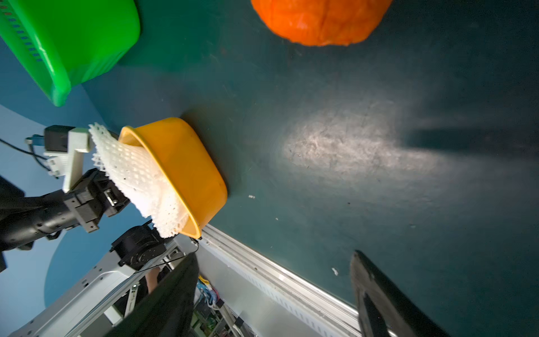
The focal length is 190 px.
How far back from the lens is the yellow tray at (186,169)?

Close to 9.2 in.

Would you say the yellow tray at (186,169) is left or right of the gripper?

I'm going with left.

